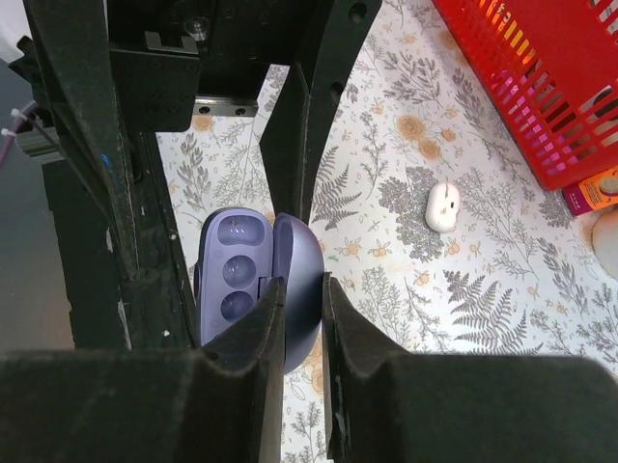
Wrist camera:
[request] Of the two, the surface at [401, 241] and the charging case near [237, 281], which one is farther back?
[reply] The surface at [401, 241] is more distant.
[request] How distant is the charging case near [237, 281] from the surface at [255, 176]?
[reply] That's roughly 351 millimetres.
[request] distance from camera to the surface at [467, 341]?
[reply] That's 447 millimetres.
[request] How far off is the surface at [54, 340] from whoever took this picture?
[reply] Depth: 406 millimetres.
[request] In this photo, does the surface at [501, 120] lie less than 1200 millimetres from the point the shot was taken from? Return a boolean.
[reply] True
[request] Tell me if the surface at [318, 409] is beyond 210 millimetres from the camera. Return a boolean.
[reply] True
[request] What depth does the camera see the surface at [255, 176] at?
[reply] 485 millimetres or so.
[request] From the camera, how far is the surface at [579, 47]?
[reply] It's roughly 395 millimetres from the lens.
